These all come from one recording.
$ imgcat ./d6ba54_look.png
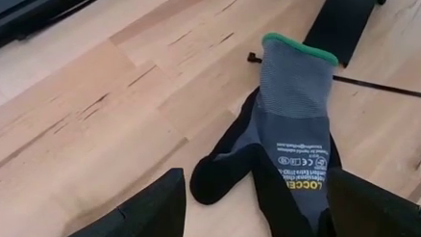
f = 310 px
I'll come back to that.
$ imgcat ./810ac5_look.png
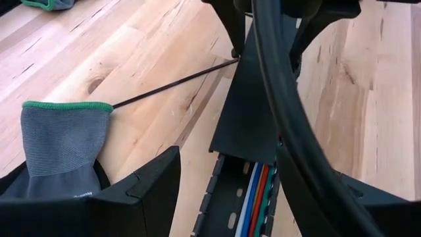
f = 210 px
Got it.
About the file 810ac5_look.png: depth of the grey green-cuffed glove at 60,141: 0.199 metres
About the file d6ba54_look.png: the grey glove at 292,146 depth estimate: 0.254 metres
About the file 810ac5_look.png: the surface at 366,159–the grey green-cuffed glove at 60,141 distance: 0.304 metres
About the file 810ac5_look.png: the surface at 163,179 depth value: 0.076 metres
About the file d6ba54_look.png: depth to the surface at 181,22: 0.321 metres
